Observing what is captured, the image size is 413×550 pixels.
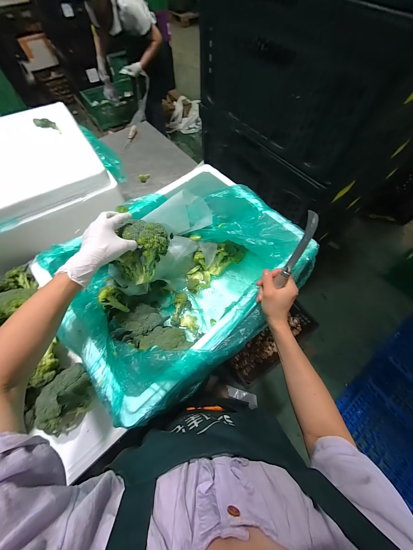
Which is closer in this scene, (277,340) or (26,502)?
(26,502)

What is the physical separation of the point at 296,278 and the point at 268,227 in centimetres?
15.1

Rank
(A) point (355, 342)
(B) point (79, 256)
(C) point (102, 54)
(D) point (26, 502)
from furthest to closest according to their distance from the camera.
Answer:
(C) point (102, 54), (A) point (355, 342), (B) point (79, 256), (D) point (26, 502)

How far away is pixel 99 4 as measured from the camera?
49.41 inches

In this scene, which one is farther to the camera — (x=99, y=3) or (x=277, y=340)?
(x=99, y=3)

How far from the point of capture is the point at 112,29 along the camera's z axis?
1362 mm

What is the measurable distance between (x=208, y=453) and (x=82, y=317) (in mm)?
337

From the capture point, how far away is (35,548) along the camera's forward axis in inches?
5.81

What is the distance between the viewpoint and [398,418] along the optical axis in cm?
103.6

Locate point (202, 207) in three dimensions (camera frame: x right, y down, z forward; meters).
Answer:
(-0.011, -0.195, 0.570)

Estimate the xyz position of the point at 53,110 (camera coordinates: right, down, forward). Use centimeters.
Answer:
(-48.9, -52.6, 63.1)

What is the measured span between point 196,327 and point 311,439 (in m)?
0.343

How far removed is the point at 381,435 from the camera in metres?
1.026

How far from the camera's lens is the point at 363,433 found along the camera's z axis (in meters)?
1.037

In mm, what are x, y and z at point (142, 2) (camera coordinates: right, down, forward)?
(-417, -1787, 1287)

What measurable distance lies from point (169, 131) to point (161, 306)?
2.356 metres

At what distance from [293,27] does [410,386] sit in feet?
5.248

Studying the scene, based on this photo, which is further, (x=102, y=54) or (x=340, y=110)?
(x=102, y=54)

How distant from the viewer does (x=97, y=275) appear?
522 mm

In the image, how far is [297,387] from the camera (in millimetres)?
366

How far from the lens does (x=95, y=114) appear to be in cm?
206.4

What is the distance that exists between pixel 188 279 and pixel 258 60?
0.621m

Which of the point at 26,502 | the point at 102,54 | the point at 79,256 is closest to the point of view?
the point at 26,502
